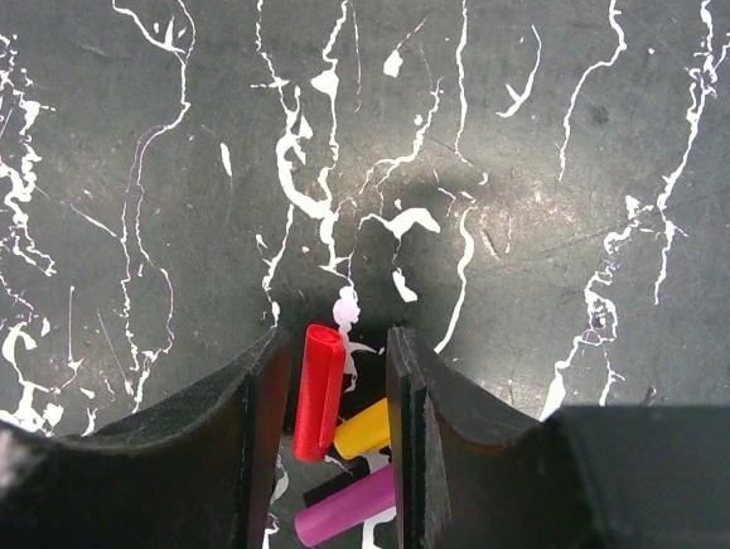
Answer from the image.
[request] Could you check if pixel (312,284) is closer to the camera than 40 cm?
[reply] Yes.
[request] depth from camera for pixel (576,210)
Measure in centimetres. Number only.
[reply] 15.1
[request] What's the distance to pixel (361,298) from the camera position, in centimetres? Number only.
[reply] 15.8
